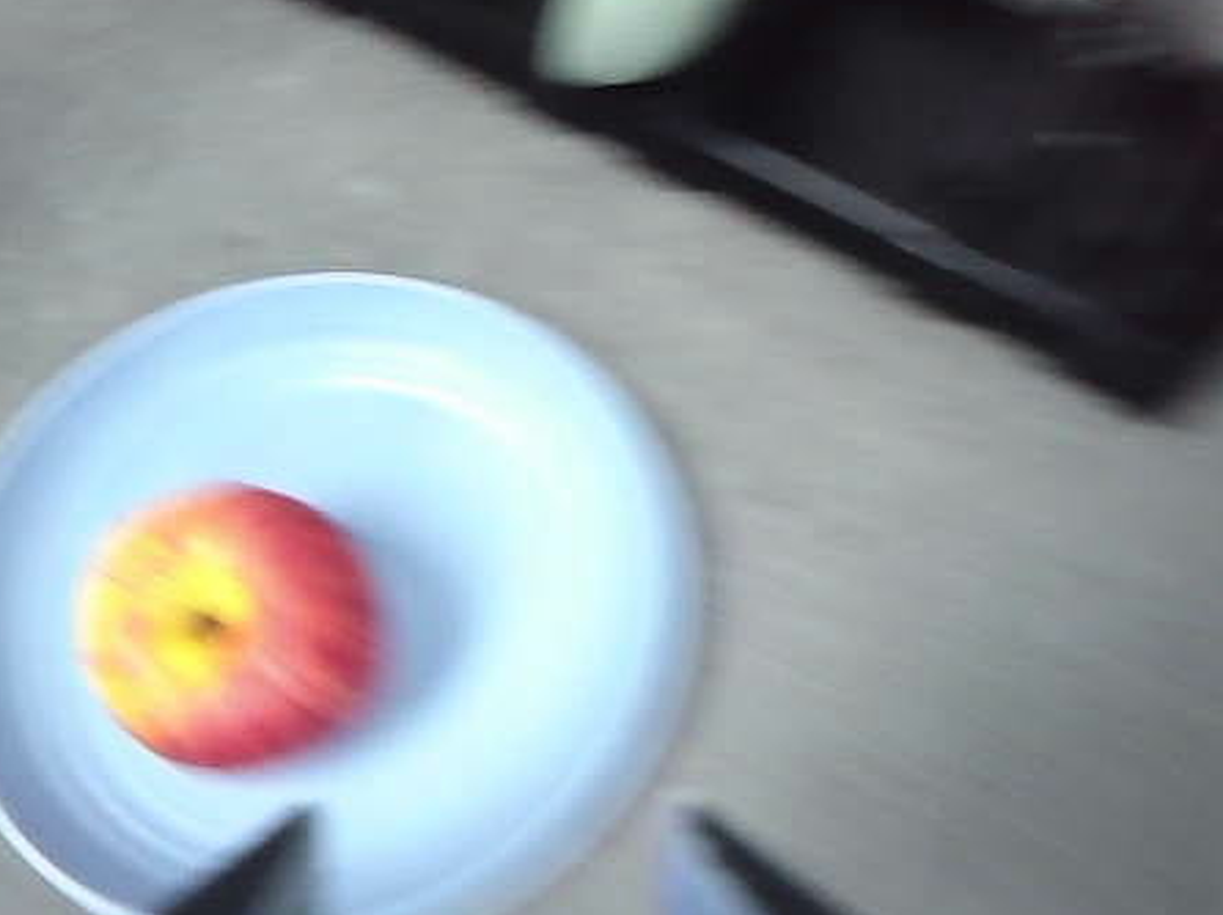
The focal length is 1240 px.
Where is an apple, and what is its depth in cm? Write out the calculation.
Pixel: (229, 611)
Endpoints: (89, 673), (370, 579)
Span in pixels = √((370 - 89)² + (673 - 579)²) = 296 px
True span ≈ 6.9 cm
Depth = focal length × true span / span in pixels = 1240 × 6.9 / 296 = 28.9 cm
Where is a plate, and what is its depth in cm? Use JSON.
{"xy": [504, 487], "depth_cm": 36.3}
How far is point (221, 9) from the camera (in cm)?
43.4
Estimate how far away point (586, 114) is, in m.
0.410
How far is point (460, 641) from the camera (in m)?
0.350
